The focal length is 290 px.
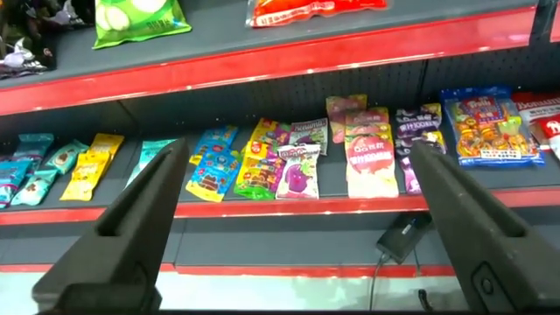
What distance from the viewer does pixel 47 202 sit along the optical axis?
2.761ft

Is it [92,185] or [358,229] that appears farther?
[358,229]

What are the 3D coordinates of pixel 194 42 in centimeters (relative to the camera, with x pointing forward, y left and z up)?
(40.4, 12.3, 17.3)

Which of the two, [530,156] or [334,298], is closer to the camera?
[530,156]

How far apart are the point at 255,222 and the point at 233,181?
0.379 metres

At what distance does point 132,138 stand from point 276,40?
2.345 feet

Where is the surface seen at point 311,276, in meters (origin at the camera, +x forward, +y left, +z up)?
(0.990, -0.102, -0.386)

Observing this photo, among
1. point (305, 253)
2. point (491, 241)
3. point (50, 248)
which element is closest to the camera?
point (491, 241)

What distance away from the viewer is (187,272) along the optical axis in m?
1.095

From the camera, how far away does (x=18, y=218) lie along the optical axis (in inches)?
33.96

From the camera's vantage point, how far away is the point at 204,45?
0.390 meters

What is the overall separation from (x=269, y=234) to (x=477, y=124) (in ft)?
2.342

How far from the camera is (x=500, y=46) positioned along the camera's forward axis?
0.329 m

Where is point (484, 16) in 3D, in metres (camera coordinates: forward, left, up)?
(0.315, -0.223, 0.164)

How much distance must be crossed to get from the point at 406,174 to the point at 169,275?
94.1cm

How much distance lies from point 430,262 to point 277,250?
499mm

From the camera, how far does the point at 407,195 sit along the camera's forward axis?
2.106 ft

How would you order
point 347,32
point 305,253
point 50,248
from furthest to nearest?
1. point 50,248
2. point 305,253
3. point 347,32

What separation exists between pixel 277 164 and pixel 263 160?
40 millimetres

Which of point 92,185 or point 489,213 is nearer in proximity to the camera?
point 489,213

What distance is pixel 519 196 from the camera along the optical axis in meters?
0.611

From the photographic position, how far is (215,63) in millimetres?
379

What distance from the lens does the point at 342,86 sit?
2.513 feet
